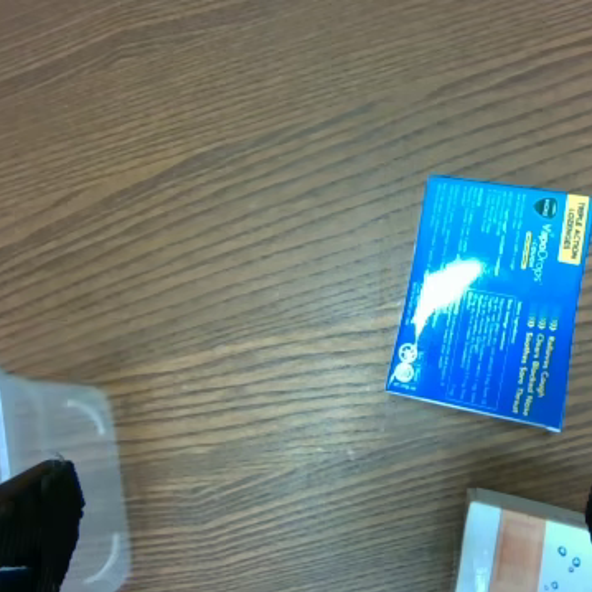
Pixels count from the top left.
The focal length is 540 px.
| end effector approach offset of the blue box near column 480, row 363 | 14.9 cm. |
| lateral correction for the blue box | Right. |
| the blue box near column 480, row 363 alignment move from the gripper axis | 7.3 cm to the right, 6.5 cm down. |
